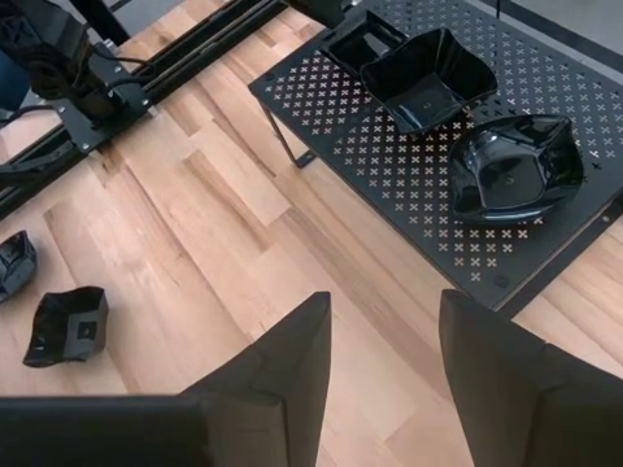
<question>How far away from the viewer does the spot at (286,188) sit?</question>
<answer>Looks like 21.2 inches.</answer>
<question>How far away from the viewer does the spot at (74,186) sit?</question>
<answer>Looks like 25.4 inches.</answer>
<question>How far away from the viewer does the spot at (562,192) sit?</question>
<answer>Looks like 10.9 inches.</answer>
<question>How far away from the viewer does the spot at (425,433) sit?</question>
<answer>Looks like 14.7 inches.</answer>
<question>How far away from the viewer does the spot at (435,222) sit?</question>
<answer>Looks like 12.4 inches.</answer>
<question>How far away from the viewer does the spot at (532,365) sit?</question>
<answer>Looks like 2.5 inches.</answer>
